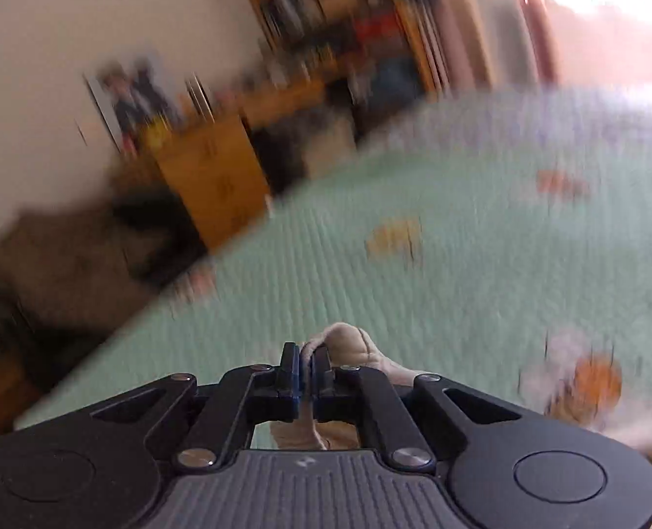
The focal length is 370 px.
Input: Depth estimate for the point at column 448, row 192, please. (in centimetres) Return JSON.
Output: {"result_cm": 61.3}
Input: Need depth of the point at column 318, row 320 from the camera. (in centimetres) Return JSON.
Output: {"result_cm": 44.7}
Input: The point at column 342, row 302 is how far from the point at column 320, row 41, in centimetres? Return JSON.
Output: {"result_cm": 211.5}
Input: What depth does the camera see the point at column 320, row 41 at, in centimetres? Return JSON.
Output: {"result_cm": 200.1}
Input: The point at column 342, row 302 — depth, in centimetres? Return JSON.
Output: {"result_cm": 46.2}
